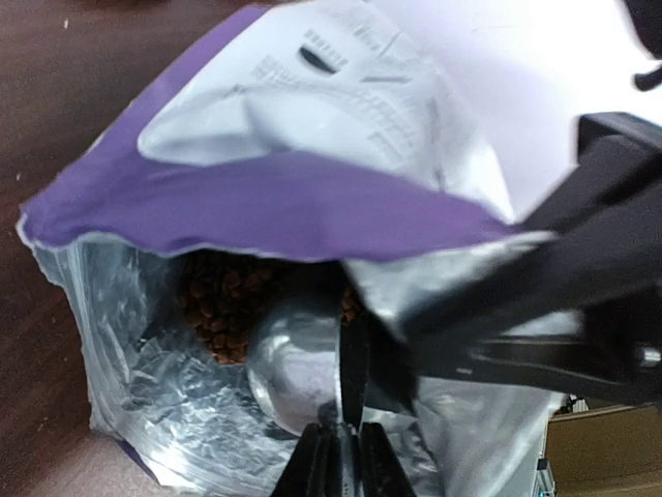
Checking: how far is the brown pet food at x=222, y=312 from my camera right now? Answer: Roughly 6.2 inches
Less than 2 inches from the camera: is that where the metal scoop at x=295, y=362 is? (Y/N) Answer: N
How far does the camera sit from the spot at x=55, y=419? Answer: Roughly 4.1 inches
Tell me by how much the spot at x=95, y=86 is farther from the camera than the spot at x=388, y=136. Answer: Roughly 2.5 inches
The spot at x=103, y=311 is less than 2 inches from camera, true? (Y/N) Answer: N
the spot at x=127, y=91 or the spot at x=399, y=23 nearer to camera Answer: The spot at x=127, y=91
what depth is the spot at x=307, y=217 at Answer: Roughly 2.4 inches
